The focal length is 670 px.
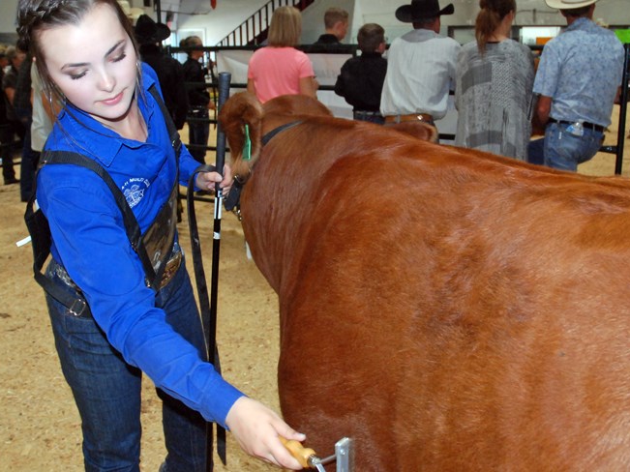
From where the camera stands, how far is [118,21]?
141cm

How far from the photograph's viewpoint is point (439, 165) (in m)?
1.46

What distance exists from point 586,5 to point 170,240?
3061 mm

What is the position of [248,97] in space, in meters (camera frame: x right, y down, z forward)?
(-0.21, -0.44, 2.15)

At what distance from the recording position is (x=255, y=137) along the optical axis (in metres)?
2.13

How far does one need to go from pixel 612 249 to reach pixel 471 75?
306 centimetres

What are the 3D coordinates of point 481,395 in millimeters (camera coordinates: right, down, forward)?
(280, 268, 1128)

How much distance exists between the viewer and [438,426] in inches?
47.3

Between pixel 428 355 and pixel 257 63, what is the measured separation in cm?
420

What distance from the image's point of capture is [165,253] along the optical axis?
5.91ft

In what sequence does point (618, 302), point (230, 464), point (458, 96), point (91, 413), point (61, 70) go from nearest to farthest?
1. point (618, 302)
2. point (61, 70)
3. point (91, 413)
4. point (230, 464)
5. point (458, 96)

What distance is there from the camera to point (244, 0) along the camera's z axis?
2072 cm

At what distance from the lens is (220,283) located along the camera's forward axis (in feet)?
15.5

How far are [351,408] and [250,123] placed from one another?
1.05 metres

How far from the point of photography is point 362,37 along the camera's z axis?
4.99 m

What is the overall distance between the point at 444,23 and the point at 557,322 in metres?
15.5

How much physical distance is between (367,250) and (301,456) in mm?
497

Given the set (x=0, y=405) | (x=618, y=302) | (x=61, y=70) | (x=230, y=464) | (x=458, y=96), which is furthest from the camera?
(x=458, y=96)

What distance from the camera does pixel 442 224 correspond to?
1313 mm

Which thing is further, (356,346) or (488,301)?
(356,346)

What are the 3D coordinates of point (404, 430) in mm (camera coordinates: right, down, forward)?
(170, 372, 1279)

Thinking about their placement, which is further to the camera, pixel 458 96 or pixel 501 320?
pixel 458 96
